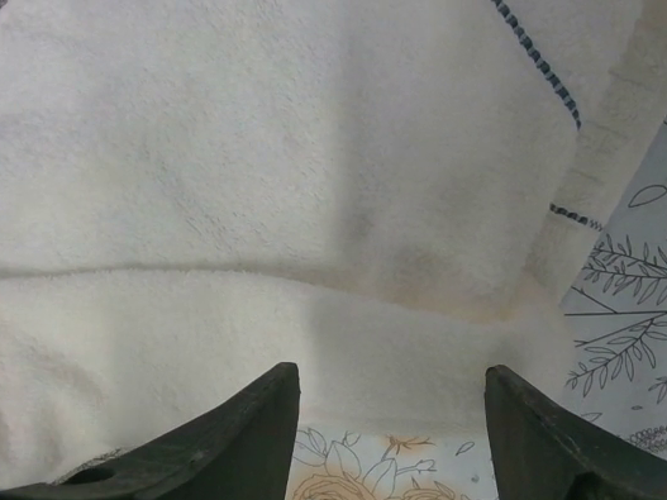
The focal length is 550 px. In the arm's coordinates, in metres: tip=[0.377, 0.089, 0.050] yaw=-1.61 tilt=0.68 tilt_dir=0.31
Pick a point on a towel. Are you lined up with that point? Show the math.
Towel: pixel (229, 186)
Where the gripper would land if lowered vertically: (414, 343)
Offset right in the picture ≈ -0.075 m
Offset up in the picture ≈ 0.048 m
Picture right, in the arm's axes = (cos(yaw), sin(yaw)) = (cos(-1.61), sin(-1.61)) = (-0.039, -0.999)
Picture up, in the arm's axes = (-sin(yaw), cos(yaw)) = (0.999, -0.039)
Move = offset right × picture right + offset up × picture up = -0.075 × (-0.039, -0.999) + 0.048 × (0.999, -0.039) = (0.051, 0.073) m
Goal = tip + move = (0.377, 0.089) + (0.051, 0.073) = (0.428, 0.162) m
Length of the move = √(0.051² + 0.073²) = 0.089 m
Lined up (within 0.02 m)? 0.089 ≥ 0.02, so no
